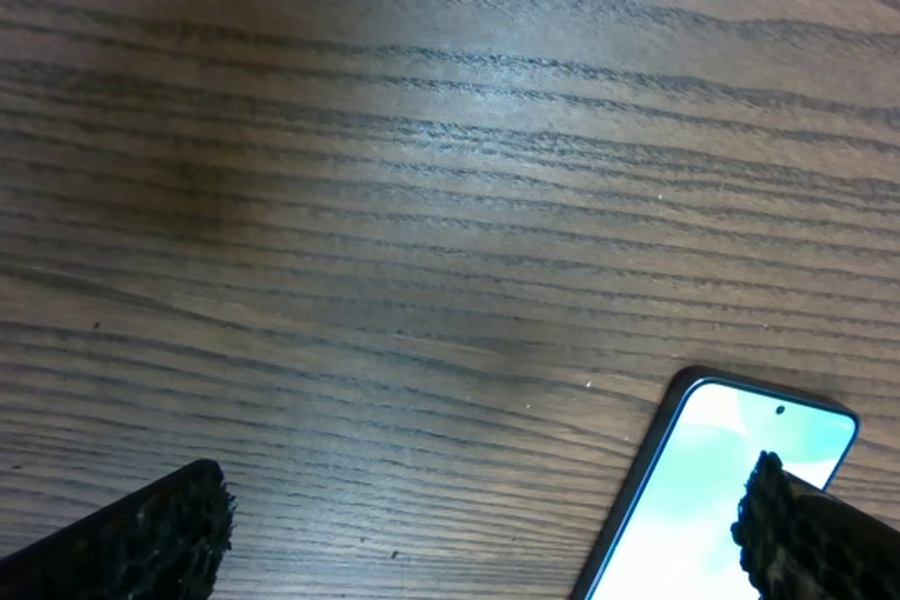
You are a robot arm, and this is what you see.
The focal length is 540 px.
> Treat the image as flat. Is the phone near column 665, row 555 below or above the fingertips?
The phone near column 665, row 555 appears below the fingertips in the image.
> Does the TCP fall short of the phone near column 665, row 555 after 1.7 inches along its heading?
Yes
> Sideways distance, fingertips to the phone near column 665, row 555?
For the phone near column 665, row 555: 2.4 inches to the right.
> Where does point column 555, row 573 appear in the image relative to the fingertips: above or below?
Point column 555, row 573 appears below the fingertips in the image.
